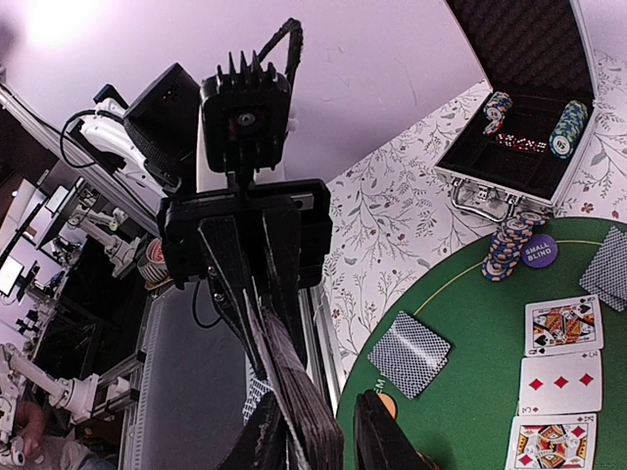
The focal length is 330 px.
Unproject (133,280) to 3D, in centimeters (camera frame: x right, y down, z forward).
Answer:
(-209.1, 54.4, 344.3)

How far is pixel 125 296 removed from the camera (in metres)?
3.41

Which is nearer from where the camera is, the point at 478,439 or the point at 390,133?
the point at 478,439

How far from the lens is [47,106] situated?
0.55 meters

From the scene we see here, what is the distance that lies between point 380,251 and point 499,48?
38.1cm

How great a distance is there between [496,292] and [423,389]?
0.14m

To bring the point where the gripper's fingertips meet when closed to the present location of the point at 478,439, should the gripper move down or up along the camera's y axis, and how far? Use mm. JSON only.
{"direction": "down", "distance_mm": 149}

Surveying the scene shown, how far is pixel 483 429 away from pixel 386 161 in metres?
0.49

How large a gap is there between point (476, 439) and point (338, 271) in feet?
1.07

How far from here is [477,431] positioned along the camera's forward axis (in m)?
0.26

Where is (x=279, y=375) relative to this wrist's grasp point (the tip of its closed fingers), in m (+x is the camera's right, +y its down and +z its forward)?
(-0.012, -0.010, -0.001)

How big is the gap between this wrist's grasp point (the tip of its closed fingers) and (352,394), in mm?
321

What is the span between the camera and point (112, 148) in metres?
0.34

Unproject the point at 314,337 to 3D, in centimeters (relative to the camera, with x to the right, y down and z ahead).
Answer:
(0.0, 15.3, 47.6)

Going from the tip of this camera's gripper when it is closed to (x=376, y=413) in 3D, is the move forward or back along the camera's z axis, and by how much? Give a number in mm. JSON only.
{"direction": "back", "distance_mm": 18}

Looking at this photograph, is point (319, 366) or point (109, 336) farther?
point (109, 336)

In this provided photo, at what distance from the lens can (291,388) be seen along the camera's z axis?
86 mm

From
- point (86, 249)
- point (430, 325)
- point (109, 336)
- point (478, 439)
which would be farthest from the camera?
point (86, 249)

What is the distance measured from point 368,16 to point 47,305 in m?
3.76

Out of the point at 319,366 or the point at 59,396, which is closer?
the point at 319,366

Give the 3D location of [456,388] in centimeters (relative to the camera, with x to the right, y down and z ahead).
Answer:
(14.9, 16.4, 30.7)

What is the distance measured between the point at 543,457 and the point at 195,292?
30.01 inches

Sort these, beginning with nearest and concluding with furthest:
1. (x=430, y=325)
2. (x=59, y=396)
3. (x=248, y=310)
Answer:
(x=248, y=310) → (x=430, y=325) → (x=59, y=396)

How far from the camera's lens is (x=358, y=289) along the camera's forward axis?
482mm

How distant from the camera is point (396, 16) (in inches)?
21.89

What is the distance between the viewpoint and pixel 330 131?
27.73 inches

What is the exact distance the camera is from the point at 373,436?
0.07 metres
